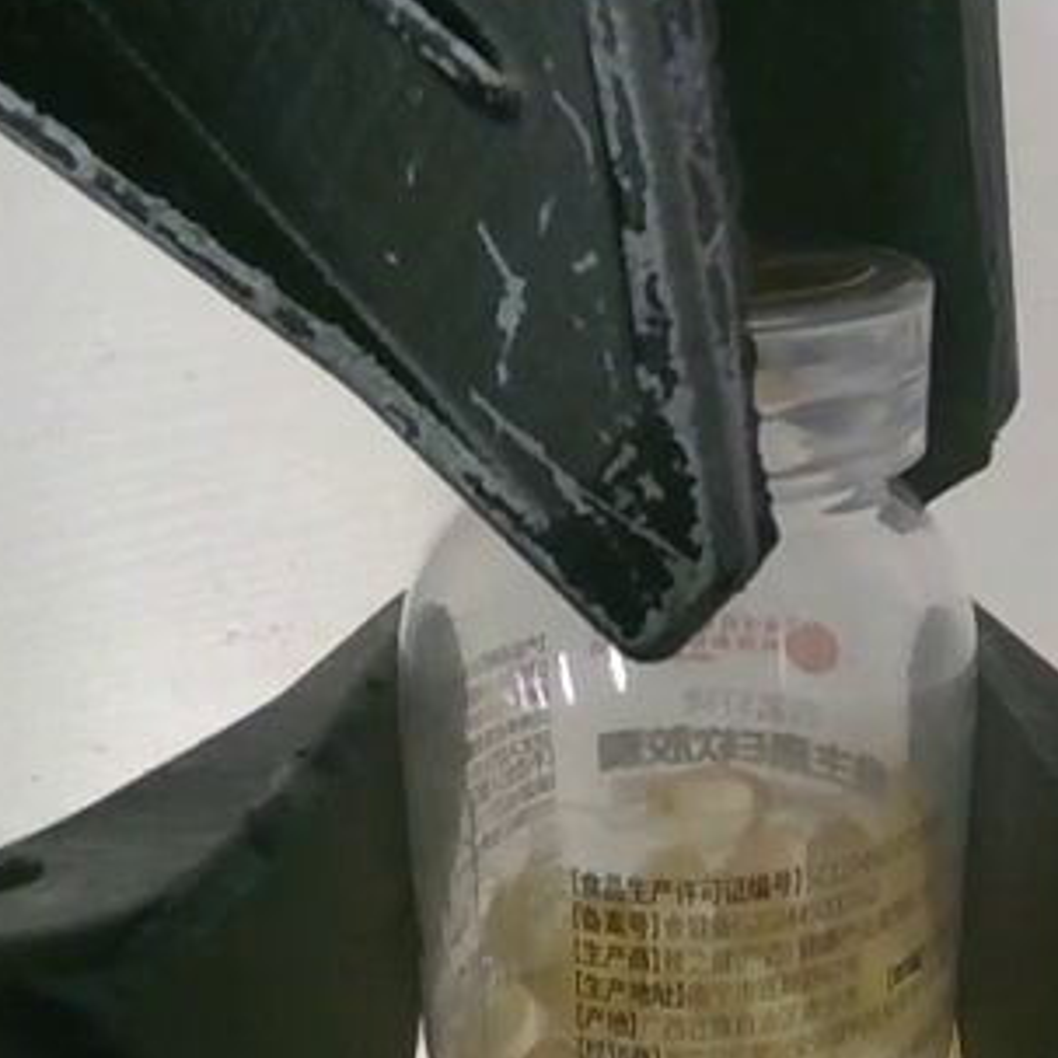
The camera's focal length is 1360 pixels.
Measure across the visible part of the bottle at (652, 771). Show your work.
Actual size ~ 4.8 cm
Edges: (406, 771), (968, 771)
Size in pixels = 968 - 406 = 562 px
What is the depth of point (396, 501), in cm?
32.6
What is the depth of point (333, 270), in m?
0.09
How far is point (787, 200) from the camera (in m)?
0.12
